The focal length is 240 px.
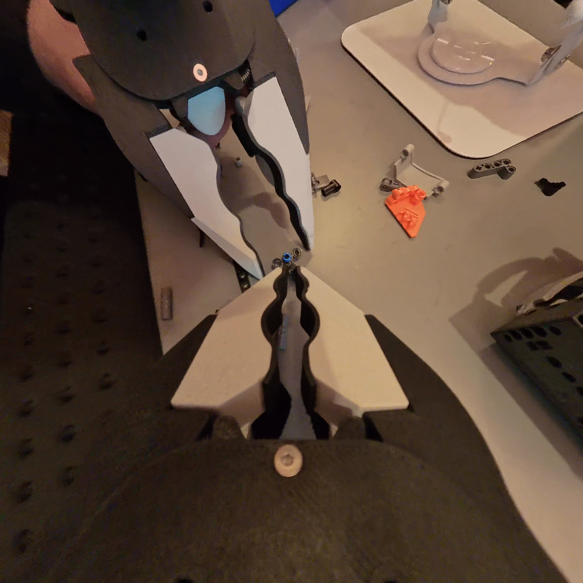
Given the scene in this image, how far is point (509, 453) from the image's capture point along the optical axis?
0.468 feet

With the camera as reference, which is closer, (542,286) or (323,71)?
(542,286)

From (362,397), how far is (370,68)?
33.0 centimetres

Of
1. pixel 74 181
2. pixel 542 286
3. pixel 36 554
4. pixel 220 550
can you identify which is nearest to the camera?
pixel 220 550

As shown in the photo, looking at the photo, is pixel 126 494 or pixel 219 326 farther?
pixel 219 326

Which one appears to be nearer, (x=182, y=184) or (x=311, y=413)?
(x=182, y=184)

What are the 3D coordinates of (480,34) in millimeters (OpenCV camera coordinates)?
(196, -267, 254)

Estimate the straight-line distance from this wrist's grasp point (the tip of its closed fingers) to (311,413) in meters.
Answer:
0.093

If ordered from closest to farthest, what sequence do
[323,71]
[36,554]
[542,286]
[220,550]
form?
1. [220,550]
2. [36,554]
3. [542,286]
4. [323,71]

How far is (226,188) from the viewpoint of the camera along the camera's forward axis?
21.9 cm

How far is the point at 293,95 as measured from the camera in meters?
0.132

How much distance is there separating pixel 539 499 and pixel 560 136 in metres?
0.283

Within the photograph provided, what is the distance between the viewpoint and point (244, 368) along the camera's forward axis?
7.3 cm

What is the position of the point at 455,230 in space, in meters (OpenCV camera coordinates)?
(0.129, -0.048, 0.192)

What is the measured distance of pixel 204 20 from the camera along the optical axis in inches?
4.13

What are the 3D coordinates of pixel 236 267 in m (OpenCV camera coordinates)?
(-0.042, -0.018, 0.188)

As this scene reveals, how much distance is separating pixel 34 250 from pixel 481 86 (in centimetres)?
41.6

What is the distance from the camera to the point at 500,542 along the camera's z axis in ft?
0.131

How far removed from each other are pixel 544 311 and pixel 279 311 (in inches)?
5.44

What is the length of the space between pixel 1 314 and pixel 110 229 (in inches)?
3.49

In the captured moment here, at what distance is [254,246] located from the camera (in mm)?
198

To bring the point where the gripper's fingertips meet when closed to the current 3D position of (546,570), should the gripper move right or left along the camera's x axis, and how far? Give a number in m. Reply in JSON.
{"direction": "right", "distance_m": 0.041}

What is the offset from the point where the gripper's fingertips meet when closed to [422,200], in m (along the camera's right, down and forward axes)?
(0.108, -0.060, 0.050)

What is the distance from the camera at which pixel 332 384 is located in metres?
0.069

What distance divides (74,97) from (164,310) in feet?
0.441

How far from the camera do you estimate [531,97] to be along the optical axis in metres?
0.229

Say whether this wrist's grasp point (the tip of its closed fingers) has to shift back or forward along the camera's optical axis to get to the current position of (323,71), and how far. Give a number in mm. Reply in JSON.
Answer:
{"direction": "forward", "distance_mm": 111}
